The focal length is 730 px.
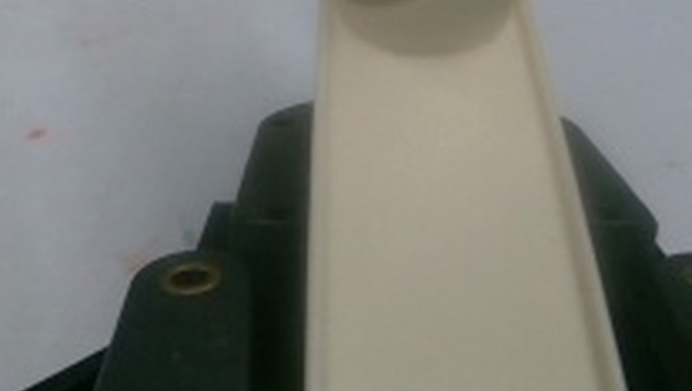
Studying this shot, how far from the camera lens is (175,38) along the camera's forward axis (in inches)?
7.99

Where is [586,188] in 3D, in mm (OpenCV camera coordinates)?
(29, -1, 89)

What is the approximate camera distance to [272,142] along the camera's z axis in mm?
97

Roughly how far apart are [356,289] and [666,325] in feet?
0.10

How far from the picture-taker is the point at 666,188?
0.20m

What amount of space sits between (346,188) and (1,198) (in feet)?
0.36

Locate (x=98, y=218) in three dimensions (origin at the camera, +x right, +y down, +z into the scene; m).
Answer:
(-0.055, 0.005, 0.163)

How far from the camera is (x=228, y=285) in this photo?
7.3 centimetres

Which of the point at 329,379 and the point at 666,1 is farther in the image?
the point at 666,1

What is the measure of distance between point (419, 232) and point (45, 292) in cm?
9.9

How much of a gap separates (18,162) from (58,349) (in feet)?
0.16

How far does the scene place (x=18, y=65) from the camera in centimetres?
18.7

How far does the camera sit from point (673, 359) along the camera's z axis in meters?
0.07

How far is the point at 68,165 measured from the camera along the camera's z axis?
0.17 metres

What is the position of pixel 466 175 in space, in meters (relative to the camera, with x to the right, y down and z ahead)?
(0.014, -0.002, 0.085)

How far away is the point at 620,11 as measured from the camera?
251mm

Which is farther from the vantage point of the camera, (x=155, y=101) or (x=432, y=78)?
(x=155, y=101)

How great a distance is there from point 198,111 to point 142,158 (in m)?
0.02

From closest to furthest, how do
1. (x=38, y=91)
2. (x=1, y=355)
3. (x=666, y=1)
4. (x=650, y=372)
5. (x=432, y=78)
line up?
(x=650, y=372) → (x=432, y=78) → (x=1, y=355) → (x=38, y=91) → (x=666, y=1)

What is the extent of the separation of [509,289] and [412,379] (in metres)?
0.01

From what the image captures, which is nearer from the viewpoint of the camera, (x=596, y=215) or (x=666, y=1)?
(x=596, y=215)

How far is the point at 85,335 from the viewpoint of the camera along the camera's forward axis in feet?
0.48

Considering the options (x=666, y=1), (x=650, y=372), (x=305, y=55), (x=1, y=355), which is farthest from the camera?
(x=666, y=1)
